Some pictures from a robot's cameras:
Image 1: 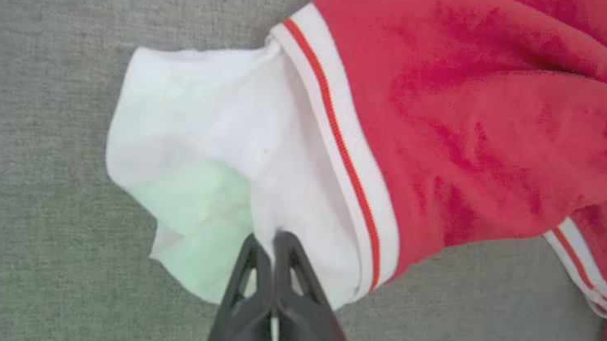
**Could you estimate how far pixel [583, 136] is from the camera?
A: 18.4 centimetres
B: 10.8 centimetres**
A

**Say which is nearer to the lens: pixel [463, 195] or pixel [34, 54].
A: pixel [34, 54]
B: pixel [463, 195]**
A

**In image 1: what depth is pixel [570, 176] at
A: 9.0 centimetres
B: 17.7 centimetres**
B

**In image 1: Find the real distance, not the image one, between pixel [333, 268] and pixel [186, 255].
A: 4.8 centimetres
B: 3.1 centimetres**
A

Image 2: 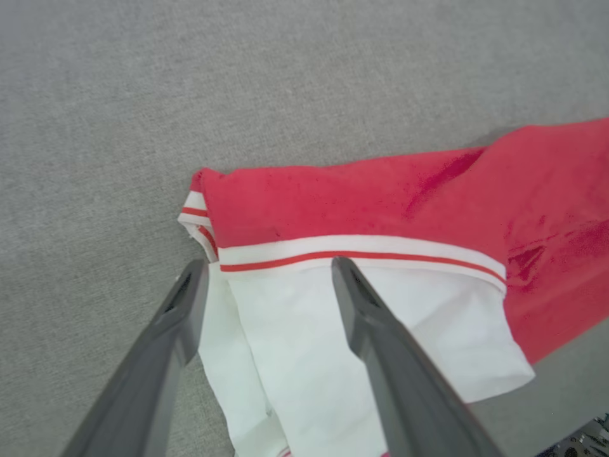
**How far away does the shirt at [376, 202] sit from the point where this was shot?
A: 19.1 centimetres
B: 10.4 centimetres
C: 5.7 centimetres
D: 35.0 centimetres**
A

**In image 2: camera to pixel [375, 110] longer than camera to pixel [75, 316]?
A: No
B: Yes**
B

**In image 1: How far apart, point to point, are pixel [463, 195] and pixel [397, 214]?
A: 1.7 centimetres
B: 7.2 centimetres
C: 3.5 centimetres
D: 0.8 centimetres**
C

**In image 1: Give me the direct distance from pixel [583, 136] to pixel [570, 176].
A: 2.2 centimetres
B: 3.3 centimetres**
A

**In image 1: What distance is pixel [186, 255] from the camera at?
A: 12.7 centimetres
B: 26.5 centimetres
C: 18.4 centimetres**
A

